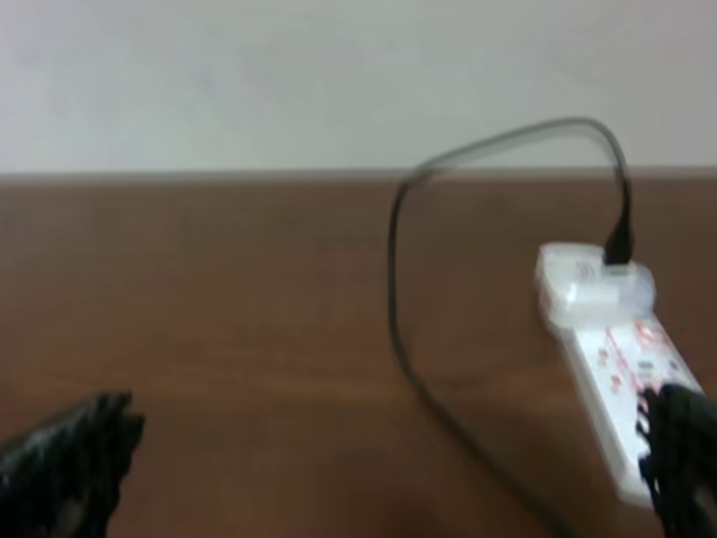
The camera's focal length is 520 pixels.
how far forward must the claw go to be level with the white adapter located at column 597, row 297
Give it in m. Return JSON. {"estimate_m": 0.220}
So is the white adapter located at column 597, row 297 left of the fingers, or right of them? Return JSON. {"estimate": "right"}
